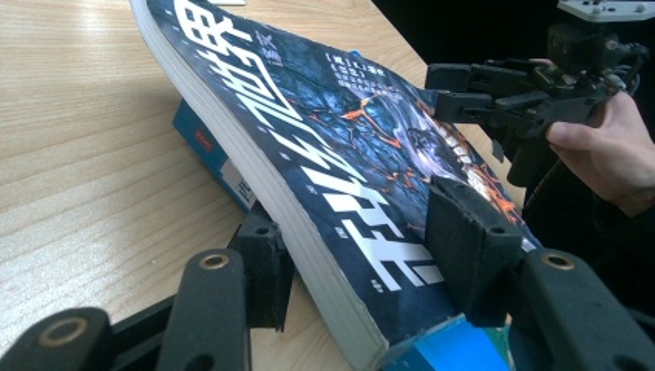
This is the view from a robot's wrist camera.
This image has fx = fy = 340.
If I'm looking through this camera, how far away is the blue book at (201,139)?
About 158mm
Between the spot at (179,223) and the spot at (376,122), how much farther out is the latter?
About 47mm
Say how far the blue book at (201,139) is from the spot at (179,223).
About 41mm
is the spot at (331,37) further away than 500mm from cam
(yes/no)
No
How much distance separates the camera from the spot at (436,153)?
About 237mm
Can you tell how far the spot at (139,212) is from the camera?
About 152mm
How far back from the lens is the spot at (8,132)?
About 137mm
